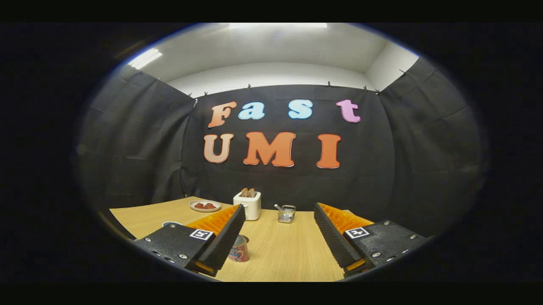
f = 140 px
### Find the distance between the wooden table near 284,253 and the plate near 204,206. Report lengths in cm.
72.3

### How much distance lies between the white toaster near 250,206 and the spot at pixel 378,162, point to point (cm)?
95.2

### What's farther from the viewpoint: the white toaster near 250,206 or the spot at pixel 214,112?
spot at pixel 214,112

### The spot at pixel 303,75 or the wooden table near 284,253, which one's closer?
wooden table near 284,253

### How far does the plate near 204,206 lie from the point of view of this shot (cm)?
83.6

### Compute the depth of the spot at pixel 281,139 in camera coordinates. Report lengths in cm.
96.4

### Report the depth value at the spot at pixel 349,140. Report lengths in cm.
87.7

